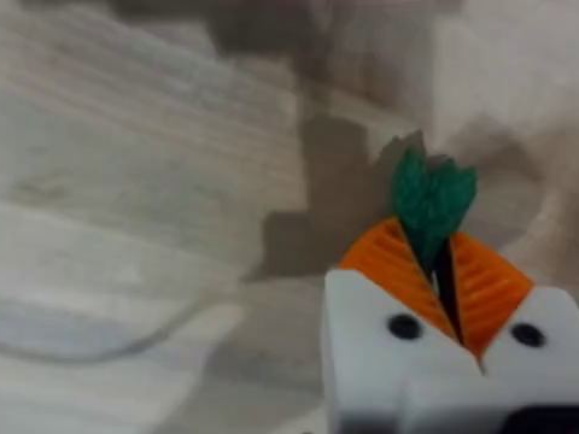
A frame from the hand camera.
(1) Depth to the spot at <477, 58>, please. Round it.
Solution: 7 in
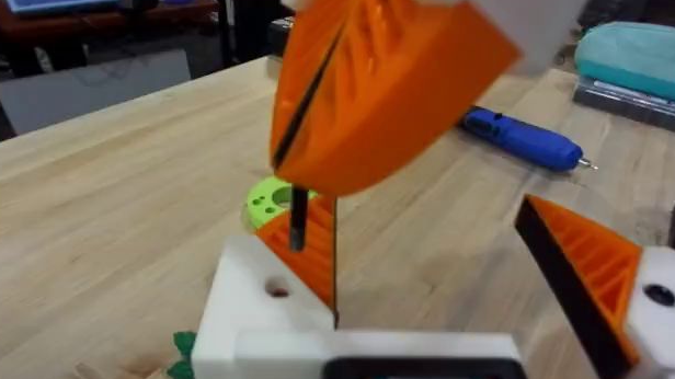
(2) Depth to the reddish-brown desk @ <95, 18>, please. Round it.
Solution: 49 in
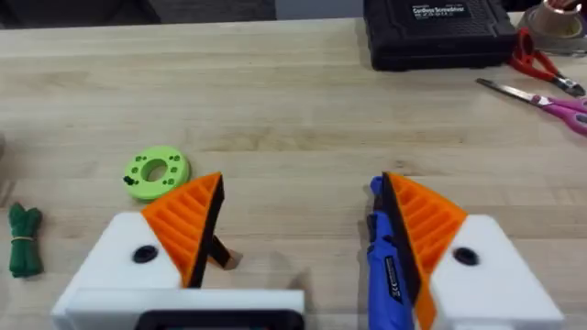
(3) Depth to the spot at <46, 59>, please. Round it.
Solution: 26 in
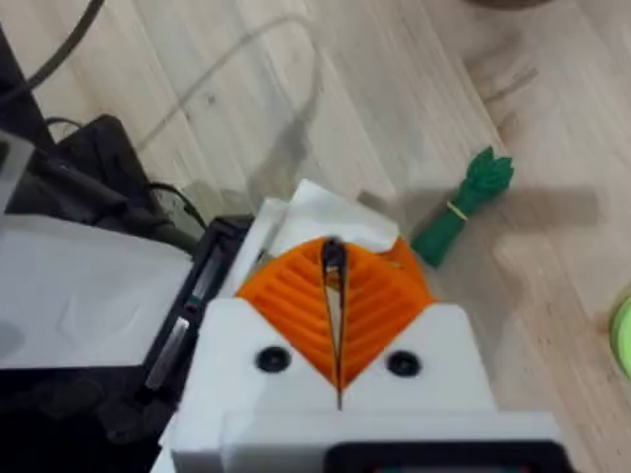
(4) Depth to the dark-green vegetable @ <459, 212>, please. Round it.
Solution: 14 in
